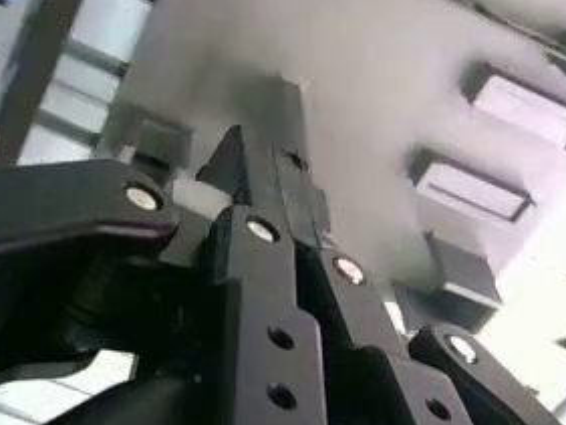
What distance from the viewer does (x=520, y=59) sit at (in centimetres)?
36.3

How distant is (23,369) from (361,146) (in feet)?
0.951

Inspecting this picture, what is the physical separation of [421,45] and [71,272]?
0.279m

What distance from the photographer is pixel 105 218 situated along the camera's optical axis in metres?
0.105

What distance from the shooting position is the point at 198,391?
9.0cm

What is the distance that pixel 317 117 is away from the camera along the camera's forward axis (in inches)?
14.71

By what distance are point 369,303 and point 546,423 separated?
0.099ft

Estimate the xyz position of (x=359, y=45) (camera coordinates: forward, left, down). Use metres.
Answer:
(0.356, -0.033, -0.073)

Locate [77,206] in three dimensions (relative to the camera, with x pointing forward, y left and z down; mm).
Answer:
(104, 27, -1)

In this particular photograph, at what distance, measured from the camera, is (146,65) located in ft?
1.171

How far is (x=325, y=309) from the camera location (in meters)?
0.122

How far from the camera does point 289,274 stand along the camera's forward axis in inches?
4.55

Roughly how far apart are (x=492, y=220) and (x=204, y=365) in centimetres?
32.2

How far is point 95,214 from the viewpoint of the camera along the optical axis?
10.5 centimetres

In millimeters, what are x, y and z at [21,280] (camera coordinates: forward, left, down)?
(98, 33, 9)

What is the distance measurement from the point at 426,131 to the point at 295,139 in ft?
0.288

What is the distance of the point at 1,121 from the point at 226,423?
0.304 m

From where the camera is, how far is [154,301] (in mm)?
113
